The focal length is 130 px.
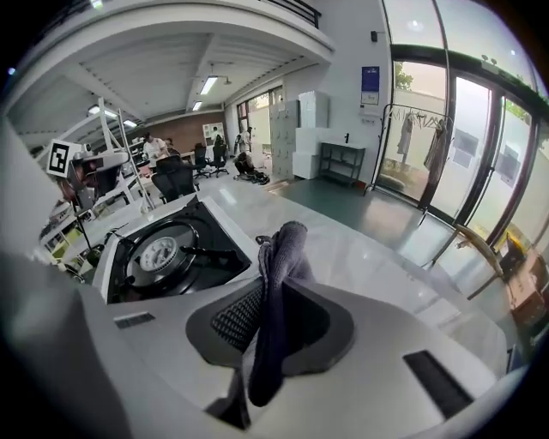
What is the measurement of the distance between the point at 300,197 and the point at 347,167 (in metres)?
1.126

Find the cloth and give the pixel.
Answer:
(274, 291)

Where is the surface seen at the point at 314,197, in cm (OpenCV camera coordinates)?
(59.1, -27.2, 190.8)

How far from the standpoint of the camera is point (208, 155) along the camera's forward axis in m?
3.820

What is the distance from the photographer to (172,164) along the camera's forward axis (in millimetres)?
1189

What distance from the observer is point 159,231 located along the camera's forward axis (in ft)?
0.641

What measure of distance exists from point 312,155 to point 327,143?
1.085 feet

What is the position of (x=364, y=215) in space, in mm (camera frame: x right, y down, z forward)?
(1163, 1, 1492)

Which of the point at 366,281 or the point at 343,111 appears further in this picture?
the point at 343,111

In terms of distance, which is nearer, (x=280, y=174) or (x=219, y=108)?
(x=280, y=174)

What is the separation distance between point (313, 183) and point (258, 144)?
2474 millimetres

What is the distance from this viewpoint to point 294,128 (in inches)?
88.54

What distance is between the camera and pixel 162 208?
1.399 feet

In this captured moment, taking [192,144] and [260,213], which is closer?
[260,213]

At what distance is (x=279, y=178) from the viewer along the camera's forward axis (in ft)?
10.104

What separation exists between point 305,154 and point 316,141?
30.6cm

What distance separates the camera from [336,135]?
2026 millimetres

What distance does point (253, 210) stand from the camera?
393 millimetres
